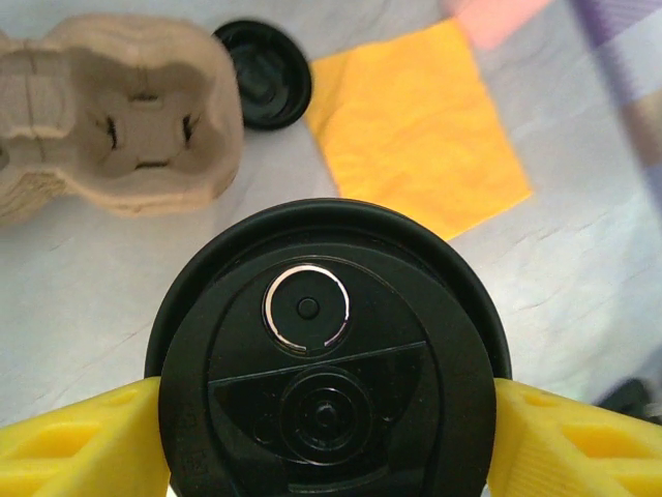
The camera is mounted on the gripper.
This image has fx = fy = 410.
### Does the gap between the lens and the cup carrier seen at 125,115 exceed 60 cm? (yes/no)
No

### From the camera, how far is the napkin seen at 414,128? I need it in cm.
38.5 cm

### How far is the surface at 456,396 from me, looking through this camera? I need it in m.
0.082 m

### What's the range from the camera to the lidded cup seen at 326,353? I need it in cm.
8.3 cm

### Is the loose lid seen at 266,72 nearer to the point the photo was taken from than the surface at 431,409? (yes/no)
No

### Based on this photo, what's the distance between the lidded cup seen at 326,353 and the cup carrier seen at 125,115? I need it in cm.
24.4 cm

